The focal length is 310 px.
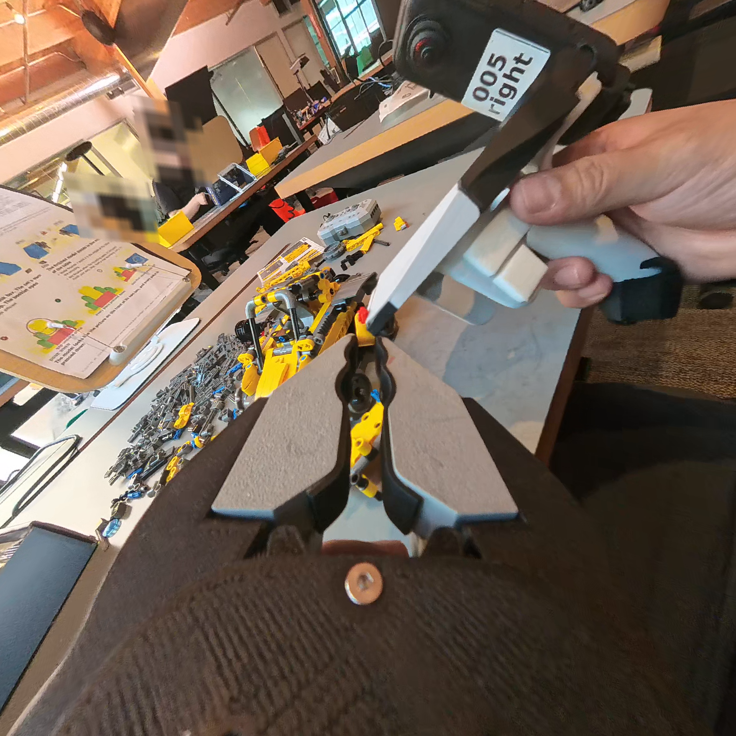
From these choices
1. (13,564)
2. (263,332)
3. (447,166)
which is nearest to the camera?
(13,564)

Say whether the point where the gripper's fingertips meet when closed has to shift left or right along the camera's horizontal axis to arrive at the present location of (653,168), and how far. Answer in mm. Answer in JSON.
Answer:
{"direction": "right", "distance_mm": 109}

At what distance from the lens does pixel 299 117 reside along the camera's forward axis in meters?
4.88

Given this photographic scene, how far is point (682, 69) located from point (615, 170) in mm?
714

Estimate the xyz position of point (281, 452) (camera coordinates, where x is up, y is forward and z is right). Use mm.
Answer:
(-21, 77, -21)

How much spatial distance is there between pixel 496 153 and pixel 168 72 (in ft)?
24.64

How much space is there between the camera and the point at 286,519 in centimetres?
6.4

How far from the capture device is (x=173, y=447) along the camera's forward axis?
1.114ft

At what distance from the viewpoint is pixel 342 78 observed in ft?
12.96

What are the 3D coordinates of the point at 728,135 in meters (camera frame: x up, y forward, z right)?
(0.084, 0.111, 0.130)

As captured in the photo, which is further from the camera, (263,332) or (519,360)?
(263,332)

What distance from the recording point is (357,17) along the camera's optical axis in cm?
484.0

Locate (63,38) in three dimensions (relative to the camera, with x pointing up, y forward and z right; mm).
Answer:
(4630, 4344, -4290)

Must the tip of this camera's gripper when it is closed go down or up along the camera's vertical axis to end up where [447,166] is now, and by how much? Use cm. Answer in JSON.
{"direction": "up", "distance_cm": 32.2}

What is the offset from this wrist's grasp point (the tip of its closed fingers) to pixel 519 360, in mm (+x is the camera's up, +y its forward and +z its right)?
(-10, 49, 99)

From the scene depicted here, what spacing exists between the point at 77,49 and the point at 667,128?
26.329ft

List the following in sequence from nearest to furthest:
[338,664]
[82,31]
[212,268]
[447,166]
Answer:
[338,664]
[447,166]
[212,268]
[82,31]

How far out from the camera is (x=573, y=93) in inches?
4.57

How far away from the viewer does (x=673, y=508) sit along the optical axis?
0.609 feet

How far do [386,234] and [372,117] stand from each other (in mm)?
527

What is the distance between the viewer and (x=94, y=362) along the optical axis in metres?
0.44

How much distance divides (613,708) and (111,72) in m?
7.98

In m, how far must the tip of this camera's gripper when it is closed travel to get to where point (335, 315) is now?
0.11

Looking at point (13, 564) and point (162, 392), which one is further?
point (162, 392)

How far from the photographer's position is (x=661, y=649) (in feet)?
0.52

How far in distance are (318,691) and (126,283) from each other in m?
0.67

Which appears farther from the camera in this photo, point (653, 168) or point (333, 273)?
point (333, 273)
